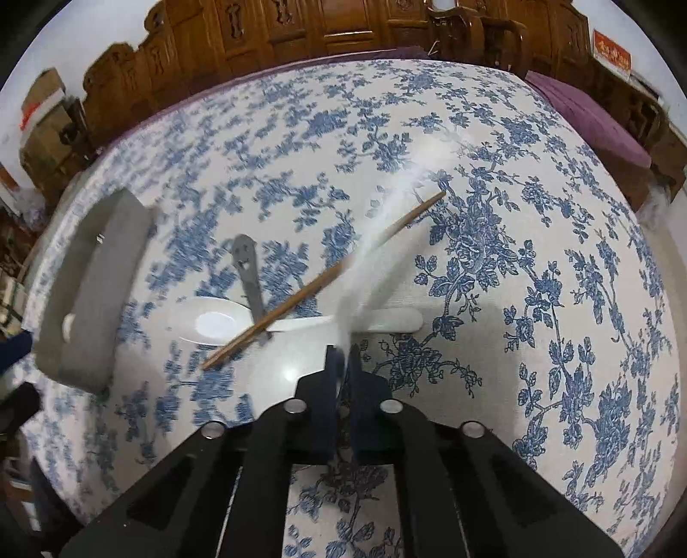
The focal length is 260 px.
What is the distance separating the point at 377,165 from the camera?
0.685ft

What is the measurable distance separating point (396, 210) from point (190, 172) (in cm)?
25.6

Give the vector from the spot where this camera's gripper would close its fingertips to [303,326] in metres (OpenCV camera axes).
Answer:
(-0.024, -0.015, 0.024)

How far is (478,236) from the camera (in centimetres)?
16.3

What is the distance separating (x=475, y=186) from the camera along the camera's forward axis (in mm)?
183

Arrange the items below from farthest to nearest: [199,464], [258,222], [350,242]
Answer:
1. [258,222]
2. [350,242]
3. [199,464]

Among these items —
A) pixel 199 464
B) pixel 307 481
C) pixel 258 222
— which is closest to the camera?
pixel 199 464

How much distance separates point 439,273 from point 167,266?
8.70 inches

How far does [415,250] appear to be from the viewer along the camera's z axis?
0.544 ft

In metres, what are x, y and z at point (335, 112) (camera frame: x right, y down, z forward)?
(-0.009, -0.214, 0.267)

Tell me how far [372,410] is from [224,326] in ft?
0.379

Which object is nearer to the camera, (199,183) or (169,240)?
(169,240)

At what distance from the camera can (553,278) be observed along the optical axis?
0.460ft

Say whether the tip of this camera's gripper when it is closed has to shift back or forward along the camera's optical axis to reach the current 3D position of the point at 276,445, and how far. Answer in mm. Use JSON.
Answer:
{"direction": "back", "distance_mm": 69}

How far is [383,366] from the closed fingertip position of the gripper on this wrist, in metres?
0.023

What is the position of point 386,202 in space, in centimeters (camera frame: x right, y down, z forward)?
(3.3, -6.4, 18.8)

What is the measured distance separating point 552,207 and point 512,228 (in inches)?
2.33

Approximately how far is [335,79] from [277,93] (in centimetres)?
9.7

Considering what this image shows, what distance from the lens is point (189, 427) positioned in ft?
0.442

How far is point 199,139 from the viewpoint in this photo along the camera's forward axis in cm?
30.9

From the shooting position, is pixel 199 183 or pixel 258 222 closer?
pixel 258 222

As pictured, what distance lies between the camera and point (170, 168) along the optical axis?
0.946ft

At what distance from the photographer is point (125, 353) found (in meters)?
0.167

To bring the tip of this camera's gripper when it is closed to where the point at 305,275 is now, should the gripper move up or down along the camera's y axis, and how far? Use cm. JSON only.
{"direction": "up", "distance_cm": 4.6}

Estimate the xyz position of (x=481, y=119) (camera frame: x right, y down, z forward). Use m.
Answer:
(0.163, -0.199, 0.230)

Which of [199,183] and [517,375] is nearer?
[517,375]
